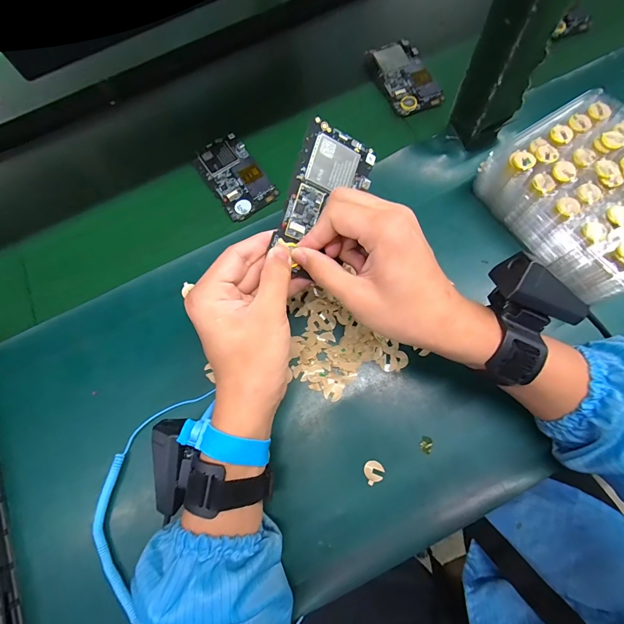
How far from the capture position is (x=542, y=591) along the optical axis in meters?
0.365

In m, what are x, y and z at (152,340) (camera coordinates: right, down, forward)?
(-0.174, 0.031, 0.366)

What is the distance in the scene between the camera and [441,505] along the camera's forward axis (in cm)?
29.1

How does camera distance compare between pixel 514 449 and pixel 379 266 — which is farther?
pixel 514 449

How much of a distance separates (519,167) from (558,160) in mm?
34

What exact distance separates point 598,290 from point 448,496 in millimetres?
232

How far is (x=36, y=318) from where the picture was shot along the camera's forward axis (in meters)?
0.391

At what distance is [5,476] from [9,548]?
63 mm

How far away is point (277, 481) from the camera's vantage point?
308 millimetres

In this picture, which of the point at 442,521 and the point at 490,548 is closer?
the point at 442,521

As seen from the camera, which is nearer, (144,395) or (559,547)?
(144,395)

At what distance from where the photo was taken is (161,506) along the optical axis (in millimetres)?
276

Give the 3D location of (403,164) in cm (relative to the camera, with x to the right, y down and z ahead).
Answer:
(10.6, -17.2, 39.0)

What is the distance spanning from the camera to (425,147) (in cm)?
38.7

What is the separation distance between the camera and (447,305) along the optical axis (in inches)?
9.25

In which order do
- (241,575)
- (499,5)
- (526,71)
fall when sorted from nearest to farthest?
(241,575) → (499,5) → (526,71)

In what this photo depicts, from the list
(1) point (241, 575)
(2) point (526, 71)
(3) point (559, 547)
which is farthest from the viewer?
(3) point (559, 547)

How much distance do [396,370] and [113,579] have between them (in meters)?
0.309

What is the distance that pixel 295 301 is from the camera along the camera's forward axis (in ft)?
1.164

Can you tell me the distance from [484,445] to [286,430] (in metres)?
0.181

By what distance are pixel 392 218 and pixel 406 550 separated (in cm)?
26.9

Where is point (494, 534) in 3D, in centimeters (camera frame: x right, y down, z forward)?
(24.2, 29.5, 44.3)

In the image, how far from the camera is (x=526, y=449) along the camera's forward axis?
0.296 m
